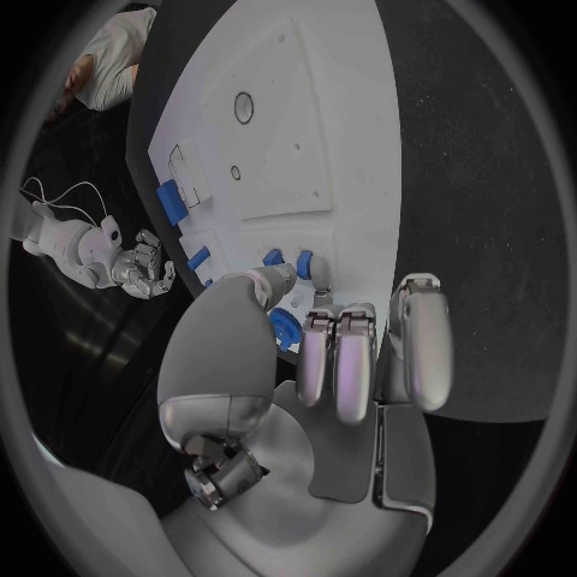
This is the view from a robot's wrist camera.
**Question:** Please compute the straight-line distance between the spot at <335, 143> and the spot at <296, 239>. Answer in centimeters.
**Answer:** about 7.3 centimeters

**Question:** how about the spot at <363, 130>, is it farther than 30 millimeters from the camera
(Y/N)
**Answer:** Y

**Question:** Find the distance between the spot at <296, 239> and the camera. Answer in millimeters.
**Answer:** about 144 millimeters

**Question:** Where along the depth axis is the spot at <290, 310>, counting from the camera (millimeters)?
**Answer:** about 232 millimeters

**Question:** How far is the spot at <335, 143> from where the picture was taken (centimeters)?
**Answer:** about 8.9 centimeters

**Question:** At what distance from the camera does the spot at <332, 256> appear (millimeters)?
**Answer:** about 135 millimeters

